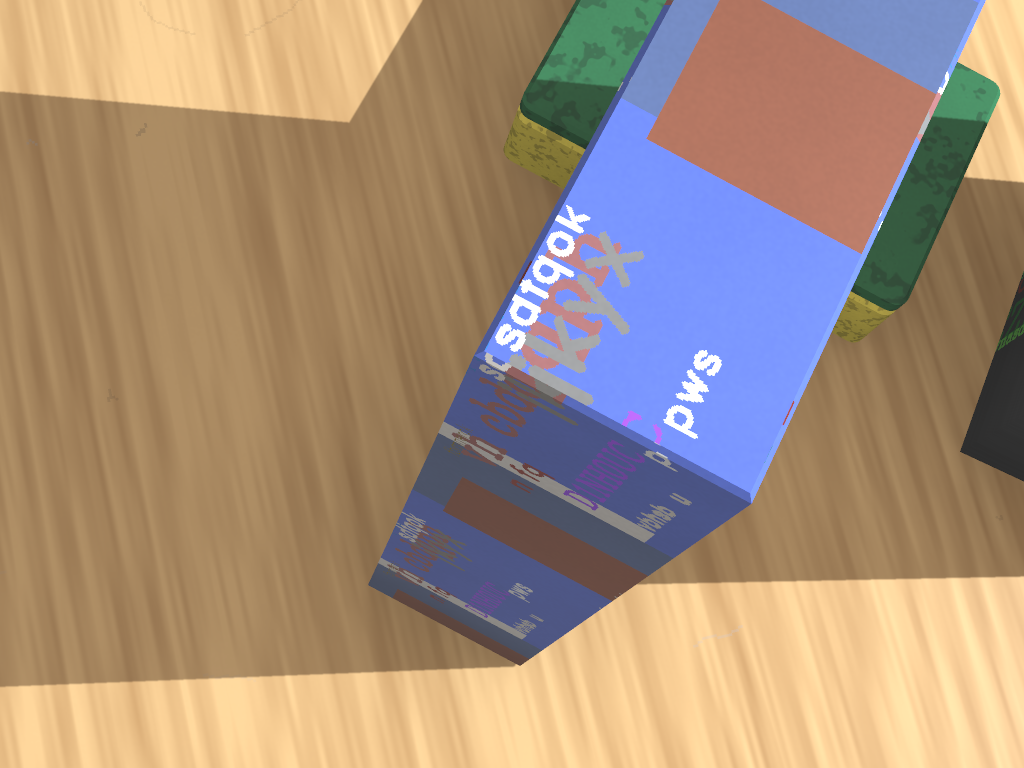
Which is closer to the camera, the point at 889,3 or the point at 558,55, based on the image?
the point at 889,3

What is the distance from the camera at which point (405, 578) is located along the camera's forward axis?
329mm

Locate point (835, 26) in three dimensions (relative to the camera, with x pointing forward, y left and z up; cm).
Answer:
(21.3, -4.1, 4.5)

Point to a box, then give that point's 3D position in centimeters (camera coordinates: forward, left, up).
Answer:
(669, 309), at (19.9, -1.9, 0.9)

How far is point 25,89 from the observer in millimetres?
374

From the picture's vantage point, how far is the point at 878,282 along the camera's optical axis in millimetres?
360

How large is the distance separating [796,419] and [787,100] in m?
0.180

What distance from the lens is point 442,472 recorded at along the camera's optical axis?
0.246m

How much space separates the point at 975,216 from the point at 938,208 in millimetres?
39

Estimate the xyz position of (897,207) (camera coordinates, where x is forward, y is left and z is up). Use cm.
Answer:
(36.5, -8.4, 3.8)

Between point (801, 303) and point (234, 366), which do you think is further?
point (234, 366)

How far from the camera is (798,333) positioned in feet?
0.657

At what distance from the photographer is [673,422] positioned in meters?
0.195

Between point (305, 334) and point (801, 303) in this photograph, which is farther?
point (305, 334)

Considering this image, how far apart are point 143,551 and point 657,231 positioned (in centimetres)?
18.4

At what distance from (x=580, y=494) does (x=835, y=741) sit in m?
0.164

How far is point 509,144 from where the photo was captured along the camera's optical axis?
0.379 metres

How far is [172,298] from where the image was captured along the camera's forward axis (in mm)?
366
